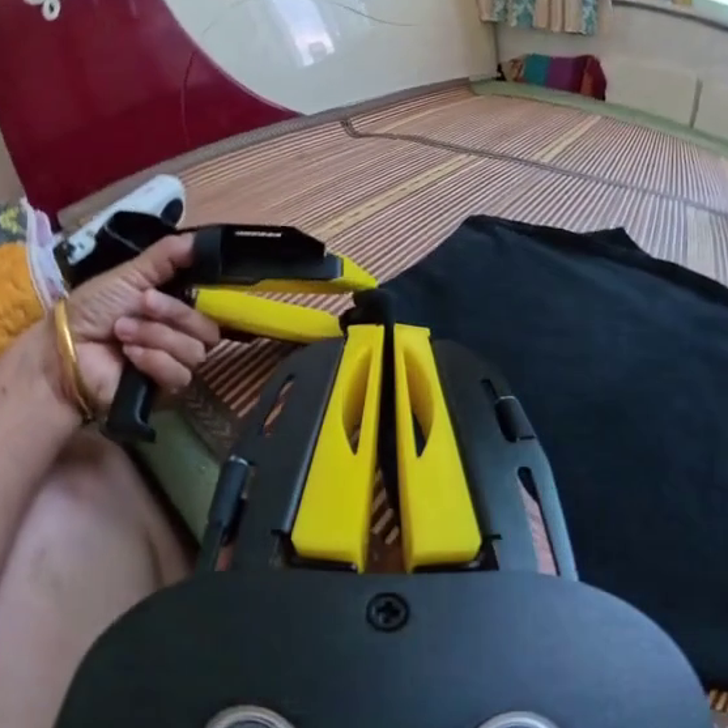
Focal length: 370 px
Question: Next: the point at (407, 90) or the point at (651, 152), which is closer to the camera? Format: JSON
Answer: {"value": "point at (651, 152)"}

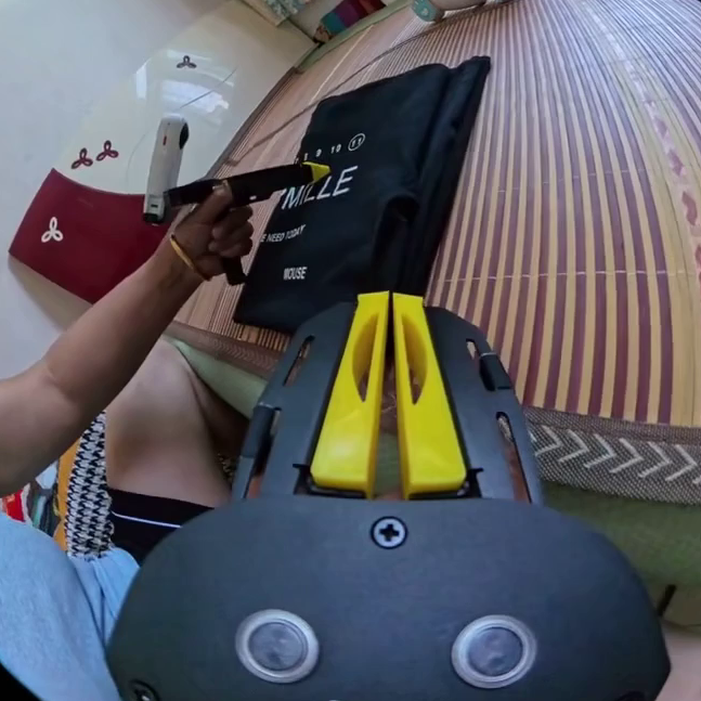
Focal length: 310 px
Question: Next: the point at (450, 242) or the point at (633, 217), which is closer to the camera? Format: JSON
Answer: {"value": "point at (633, 217)"}

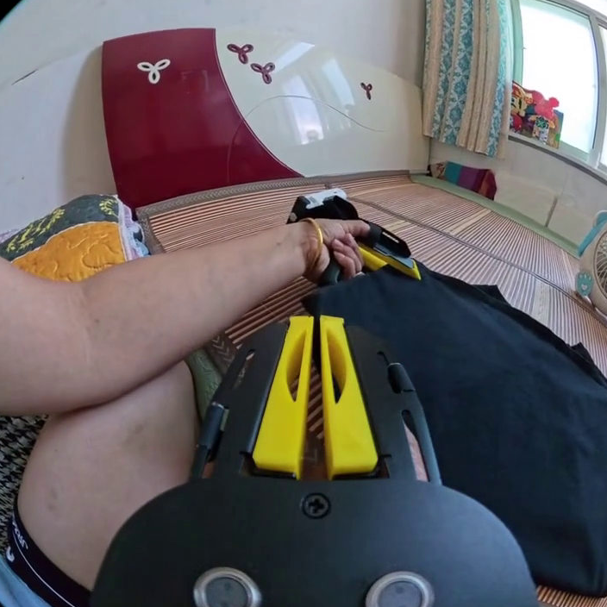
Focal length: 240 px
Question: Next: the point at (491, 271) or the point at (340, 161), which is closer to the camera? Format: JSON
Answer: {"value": "point at (491, 271)"}

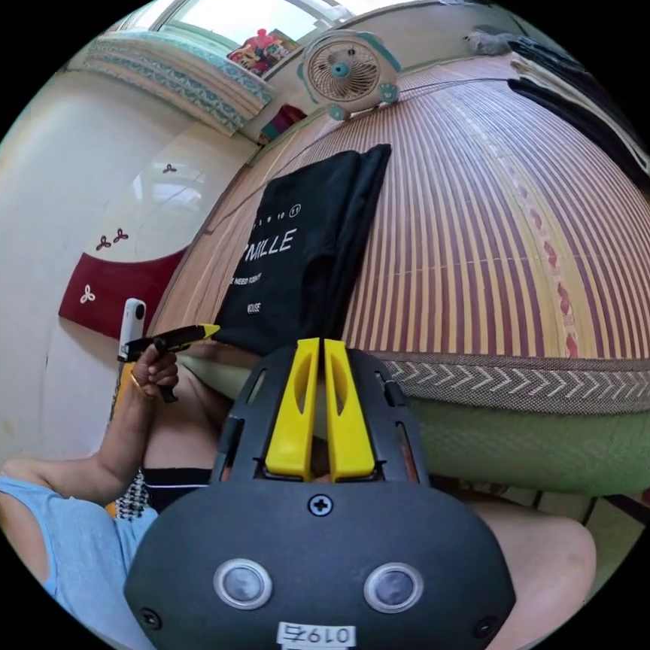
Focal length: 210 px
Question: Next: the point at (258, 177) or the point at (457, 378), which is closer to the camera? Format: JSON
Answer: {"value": "point at (457, 378)"}

